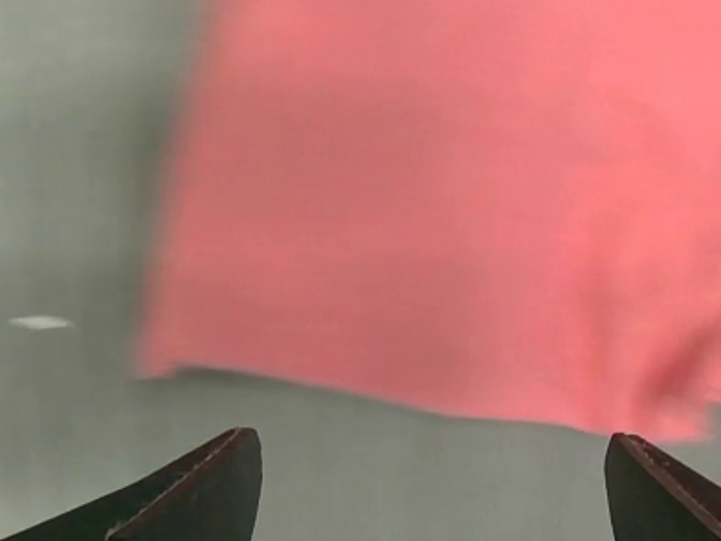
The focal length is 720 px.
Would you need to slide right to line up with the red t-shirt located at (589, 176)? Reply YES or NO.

YES.

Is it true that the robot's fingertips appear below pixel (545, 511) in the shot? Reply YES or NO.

NO.

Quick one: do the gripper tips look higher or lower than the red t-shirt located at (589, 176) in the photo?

Lower.

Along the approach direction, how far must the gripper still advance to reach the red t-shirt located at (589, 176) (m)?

Roughly 0.124 m.

